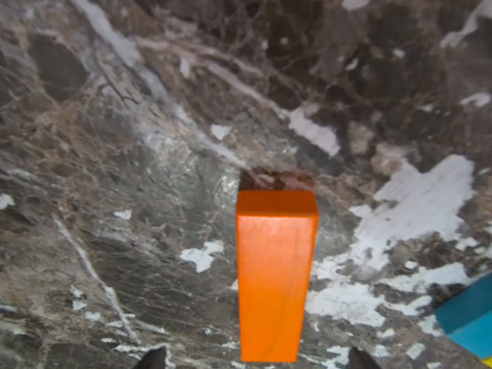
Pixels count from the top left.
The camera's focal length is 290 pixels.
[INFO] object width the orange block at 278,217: 2.8 cm
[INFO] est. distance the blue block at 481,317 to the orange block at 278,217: 10.3 cm
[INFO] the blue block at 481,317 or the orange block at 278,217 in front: The orange block
